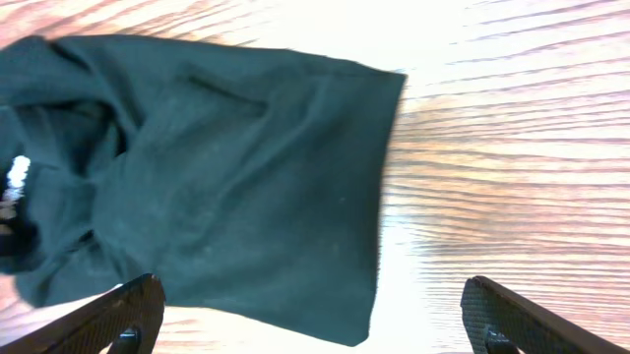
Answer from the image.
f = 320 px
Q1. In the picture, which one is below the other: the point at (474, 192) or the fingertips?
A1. the fingertips

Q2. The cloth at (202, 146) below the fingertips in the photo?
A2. no

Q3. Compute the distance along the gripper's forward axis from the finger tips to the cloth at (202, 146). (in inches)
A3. 5.2 in

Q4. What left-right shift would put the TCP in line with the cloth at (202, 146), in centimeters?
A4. left: 7.5 cm

